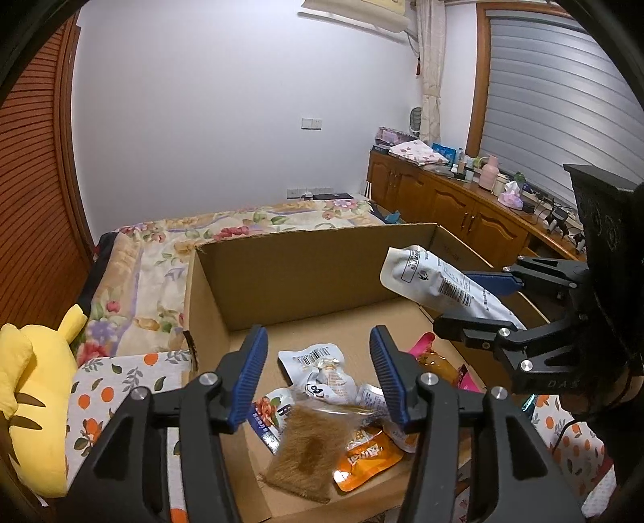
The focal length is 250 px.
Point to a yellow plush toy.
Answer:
(28, 394)

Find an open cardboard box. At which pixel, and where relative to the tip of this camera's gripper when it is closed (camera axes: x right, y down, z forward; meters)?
(306, 278), offset (-0.015, -0.022, 0.151)

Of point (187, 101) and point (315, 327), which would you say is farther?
point (187, 101)

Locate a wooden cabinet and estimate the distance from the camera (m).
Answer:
[455,205], 1.352 m

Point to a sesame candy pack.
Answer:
(310, 451)

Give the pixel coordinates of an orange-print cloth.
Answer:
(117, 382)

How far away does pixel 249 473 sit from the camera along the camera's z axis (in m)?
0.14

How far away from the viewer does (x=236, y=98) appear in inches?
54.84

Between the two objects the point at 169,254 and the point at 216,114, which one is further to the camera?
the point at 216,114

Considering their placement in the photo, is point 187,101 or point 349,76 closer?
point 187,101

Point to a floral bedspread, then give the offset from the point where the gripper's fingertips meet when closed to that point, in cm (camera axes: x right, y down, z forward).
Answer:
(250, 225), offset (-32.2, -22.6, 97.8)

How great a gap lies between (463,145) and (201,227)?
1.92 meters

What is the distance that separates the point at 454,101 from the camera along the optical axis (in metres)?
1.45

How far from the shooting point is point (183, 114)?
1294mm

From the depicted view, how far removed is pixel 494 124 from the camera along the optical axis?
126.5cm

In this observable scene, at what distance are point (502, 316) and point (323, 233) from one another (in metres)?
0.19

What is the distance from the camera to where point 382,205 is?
82.21 inches

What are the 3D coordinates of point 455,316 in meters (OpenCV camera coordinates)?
(0.086, 0.031, 0.137)

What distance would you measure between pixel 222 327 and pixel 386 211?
76.64 inches

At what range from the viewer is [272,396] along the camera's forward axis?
212mm

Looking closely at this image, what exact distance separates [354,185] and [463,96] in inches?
51.98

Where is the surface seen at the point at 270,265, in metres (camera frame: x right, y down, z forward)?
(-0.051, -0.002, 0.257)

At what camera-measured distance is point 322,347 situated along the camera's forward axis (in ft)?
0.91
